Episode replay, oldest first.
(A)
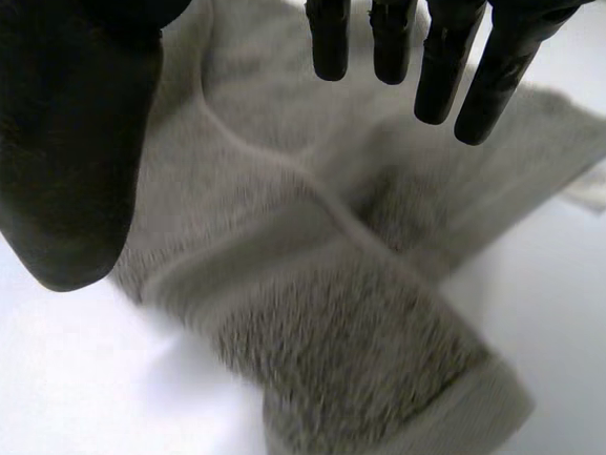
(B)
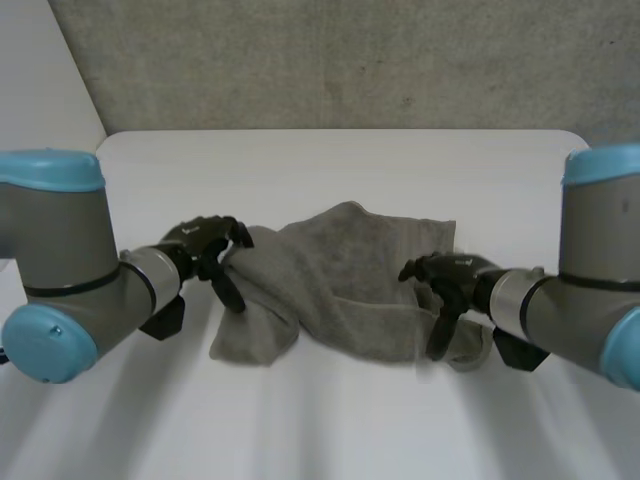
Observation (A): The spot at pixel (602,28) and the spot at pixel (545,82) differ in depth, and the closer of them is the spot at pixel (545,82).
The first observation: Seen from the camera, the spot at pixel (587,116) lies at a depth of thirty-five centimetres.
